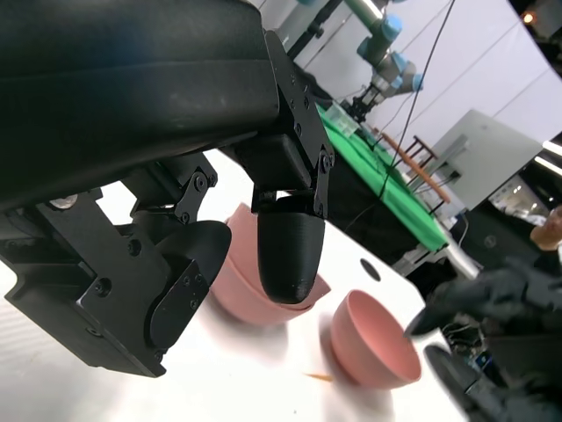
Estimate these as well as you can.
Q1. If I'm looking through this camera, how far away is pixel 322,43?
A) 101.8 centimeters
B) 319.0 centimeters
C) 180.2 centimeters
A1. C

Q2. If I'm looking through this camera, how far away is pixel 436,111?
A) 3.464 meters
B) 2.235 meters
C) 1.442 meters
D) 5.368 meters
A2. B

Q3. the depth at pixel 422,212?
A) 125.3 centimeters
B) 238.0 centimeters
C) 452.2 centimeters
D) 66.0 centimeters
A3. A

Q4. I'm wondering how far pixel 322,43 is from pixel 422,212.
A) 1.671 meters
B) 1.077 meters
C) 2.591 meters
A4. B

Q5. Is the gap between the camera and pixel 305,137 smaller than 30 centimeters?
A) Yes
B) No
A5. A

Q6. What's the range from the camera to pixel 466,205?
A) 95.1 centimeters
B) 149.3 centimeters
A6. B

